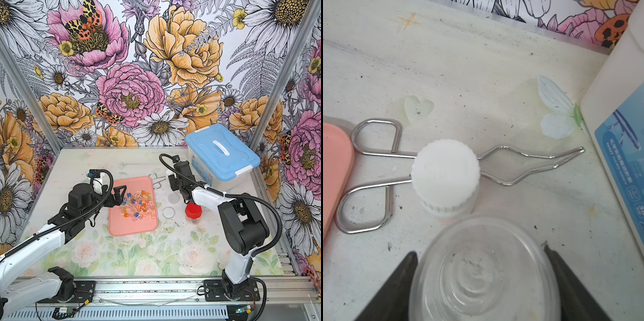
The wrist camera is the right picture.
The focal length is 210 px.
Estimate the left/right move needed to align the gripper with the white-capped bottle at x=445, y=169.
0.023 m to the left

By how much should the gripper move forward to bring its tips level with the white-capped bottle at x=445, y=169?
About 0.045 m

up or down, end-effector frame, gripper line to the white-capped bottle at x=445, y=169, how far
0.014 m up

